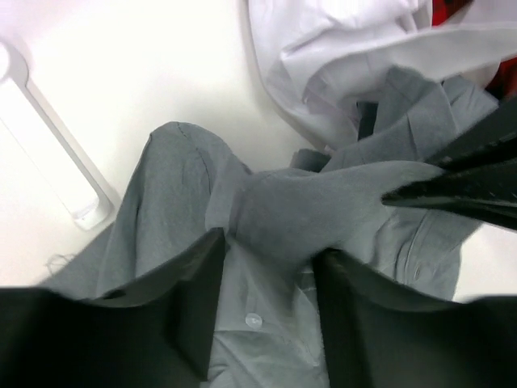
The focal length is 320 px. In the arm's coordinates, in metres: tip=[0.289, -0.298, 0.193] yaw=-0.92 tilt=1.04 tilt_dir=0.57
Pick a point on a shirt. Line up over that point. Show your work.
Shirt: pixel (292, 210)
Where the gripper would land: (264, 235)
Offset right in the image ≈ 0.008 m
Offset up in the image ≈ 0.009 m
Image right, in the arm's axes = (cos(yaw), sin(yaw)) = (cos(-0.92), sin(-0.92)) = (0.606, -0.796)
Image up, in the arm's axes = (-sin(yaw), cos(yaw)) = (0.796, 0.606)
Move = offset right × image right + offset up × image up = 0.008 × (0.606, -0.796) + 0.009 × (0.796, 0.606) = (0.012, -0.001) m
Goal = tip + move = (0.289, -0.298) + (0.012, -0.001) = (0.301, -0.299) m
Distance to move = √(0.012² + (-0.001)²) = 0.012 m
Lined up before moving (within 0.02 m)? 0.012 < 0.02, so yes
